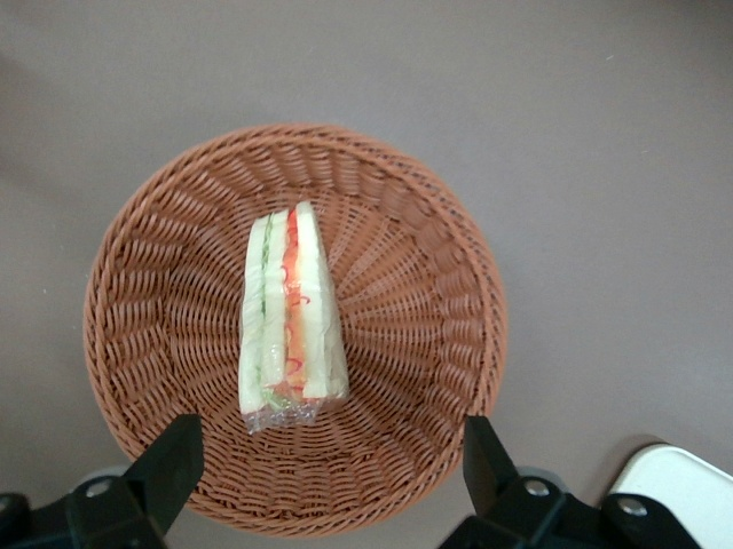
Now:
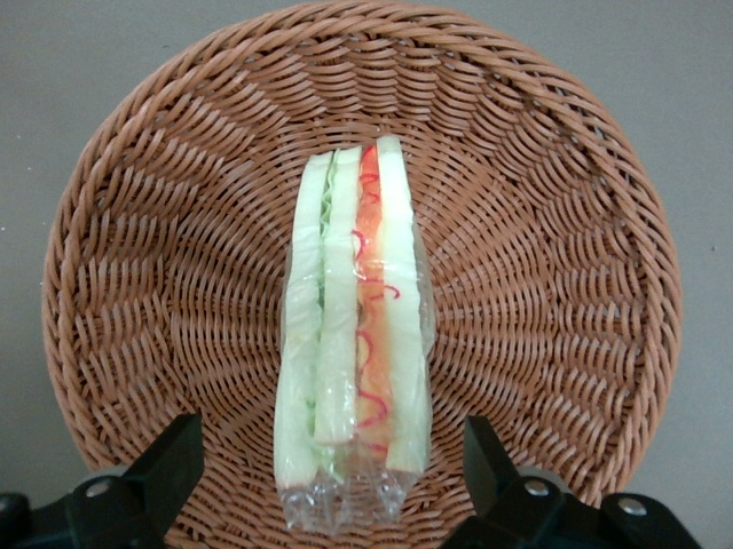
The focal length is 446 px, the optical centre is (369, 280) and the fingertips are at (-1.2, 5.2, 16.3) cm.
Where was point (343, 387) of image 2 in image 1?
[274, 353]
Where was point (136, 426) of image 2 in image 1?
[153, 418]
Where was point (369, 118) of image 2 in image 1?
[293, 189]
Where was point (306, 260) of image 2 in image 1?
[253, 286]
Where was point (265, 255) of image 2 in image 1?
[232, 289]
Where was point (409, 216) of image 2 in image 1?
[316, 253]
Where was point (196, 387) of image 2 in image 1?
[192, 389]
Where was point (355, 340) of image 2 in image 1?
[284, 330]
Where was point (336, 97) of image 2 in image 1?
[268, 179]
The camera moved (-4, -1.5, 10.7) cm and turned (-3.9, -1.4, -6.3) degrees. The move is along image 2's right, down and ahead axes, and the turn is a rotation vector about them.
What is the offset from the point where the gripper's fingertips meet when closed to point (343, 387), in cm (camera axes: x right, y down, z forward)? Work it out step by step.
Same point in image 1: (274, 353)
Lens distortion: small
Corrected for the turn = (274, 353) rotated by (3.9, 1.4, 6.3) degrees = (280, 312)
Disparity in y = 312 - 387 = -75 px
Pixels from centre = 312 - 280 = 32 px
Depth = (focal length · move down - pixels from centre · move ahead) / disparity = (446 · (-1.5) - 32 · 10.7) / (-75) = (-669 - 342.4) / (-75) = -1011.4 / (-75) = 13.5 cm
Right of the camera = (x - centre x) · depth / focal length = (343 - 369) · 13.5 / 446 = -0.8 cm
Down from the camera = (y - centre y) · depth / focal length = (387 - 280) · 13.5 / 446 = 3.2 cm
From the fingertips = (right, down, depth) - fingertips = (-0.8, 3.2, 13.5) - (-1.2, 5.2, 16.3) = (0.4, -2.0, -2.8) cm
Between the fingers? no
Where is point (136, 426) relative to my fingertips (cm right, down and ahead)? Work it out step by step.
Same point in image 1: (153, 418)
Lens distortion: small
Corrected for the turn = (153, 418) rotated by (3.9, 1.4, 6.3) degrees = (158, 361)
Disparity in y = 361 - 426 = -65 px
Pixels from centre = 361 - 280 = 81 px
Depth = (focal length · move down - pixels from centre · move ahead) / disparity = (446 · (-1.5) - 81 · 10.7) / (-65) = (-669 - 866.7) / (-65) = -1535.7 / (-65) = 23.6 cm
Right of the camera = (x - centre x) · depth / focal length = (136 - 369) · 23.6 / 446 = -12.3 cm
Down from the camera = (y - centre y) · depth / focal length = (426 - 280) · 23.6 / 446 = 7.7 cm
From the fingertips = (right, down, depth) - fingertips = (-12.3, 7.7, 23.6) - (-1.2, 5.2, 16.3) = (-11.1, 2.5, 7.3) cm
Between the fingers? no
